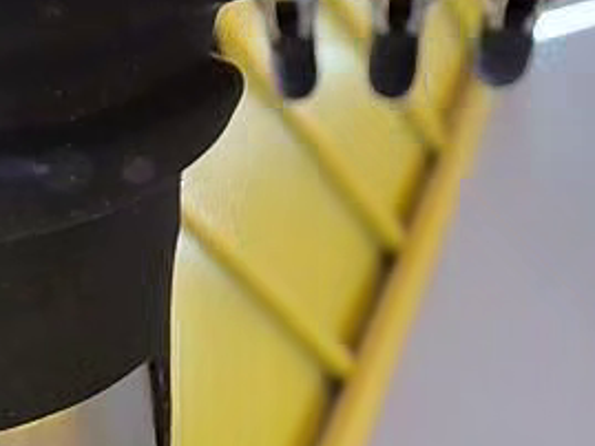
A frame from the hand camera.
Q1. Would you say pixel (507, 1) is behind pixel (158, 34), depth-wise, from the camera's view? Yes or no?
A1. yes

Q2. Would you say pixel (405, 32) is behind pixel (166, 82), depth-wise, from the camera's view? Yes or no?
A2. yes

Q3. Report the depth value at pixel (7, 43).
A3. approx. 0.053 metres

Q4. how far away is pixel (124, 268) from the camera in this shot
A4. approx. 0.072 metres

